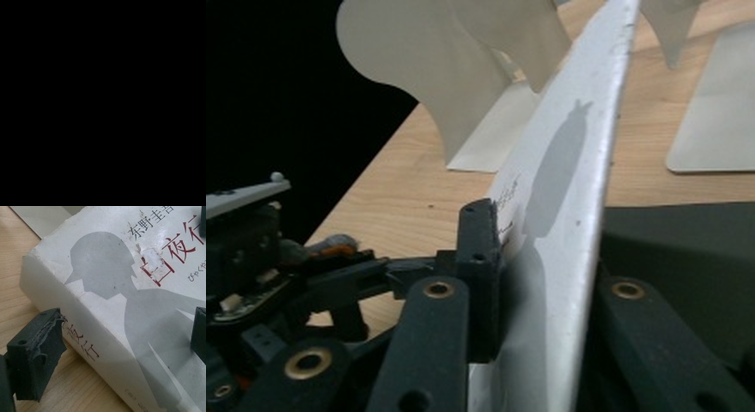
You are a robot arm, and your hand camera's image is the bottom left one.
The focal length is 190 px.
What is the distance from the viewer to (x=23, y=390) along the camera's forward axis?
2.59 inches

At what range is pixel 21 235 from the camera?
0.20 m

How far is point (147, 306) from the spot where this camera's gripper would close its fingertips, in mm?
18

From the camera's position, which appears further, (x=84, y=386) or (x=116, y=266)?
(x=84, y=386)

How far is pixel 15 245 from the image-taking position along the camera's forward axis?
187 millimetres

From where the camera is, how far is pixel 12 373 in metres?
0.06

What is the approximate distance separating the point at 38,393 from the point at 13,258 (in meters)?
0.14

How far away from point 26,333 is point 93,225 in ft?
0.24

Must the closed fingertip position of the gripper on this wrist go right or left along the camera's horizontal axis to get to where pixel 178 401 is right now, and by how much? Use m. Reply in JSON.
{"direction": "right", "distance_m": 0.023}

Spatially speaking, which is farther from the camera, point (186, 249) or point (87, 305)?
point (186, 249)

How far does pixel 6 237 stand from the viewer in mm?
190

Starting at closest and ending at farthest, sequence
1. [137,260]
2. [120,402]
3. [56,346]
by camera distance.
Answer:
[56,346] < [137,260] < [120,402]

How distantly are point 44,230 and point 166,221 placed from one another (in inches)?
6.24

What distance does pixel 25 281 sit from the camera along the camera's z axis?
113 mm

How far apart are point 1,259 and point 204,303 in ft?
0.55

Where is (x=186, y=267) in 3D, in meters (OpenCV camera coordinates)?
(0.057, -0.029, 0.126)

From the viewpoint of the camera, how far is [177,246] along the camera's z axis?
118mm

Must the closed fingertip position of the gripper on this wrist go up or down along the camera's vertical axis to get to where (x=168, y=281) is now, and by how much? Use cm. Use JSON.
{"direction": "up", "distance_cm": 2.3}

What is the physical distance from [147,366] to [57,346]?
47mm

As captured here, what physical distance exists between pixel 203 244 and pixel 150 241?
40mm

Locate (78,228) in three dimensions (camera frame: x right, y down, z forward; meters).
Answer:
(-0.014, -0.046, 0.105)

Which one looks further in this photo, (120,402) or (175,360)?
(120,402)

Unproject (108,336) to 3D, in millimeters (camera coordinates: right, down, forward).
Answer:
(3, 14, 93)

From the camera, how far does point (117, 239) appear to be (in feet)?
0.35

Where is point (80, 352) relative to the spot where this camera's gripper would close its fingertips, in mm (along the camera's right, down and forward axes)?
(-28, 22, 9)

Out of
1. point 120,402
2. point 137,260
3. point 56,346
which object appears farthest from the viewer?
point 120,402

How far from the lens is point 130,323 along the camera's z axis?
96 mm
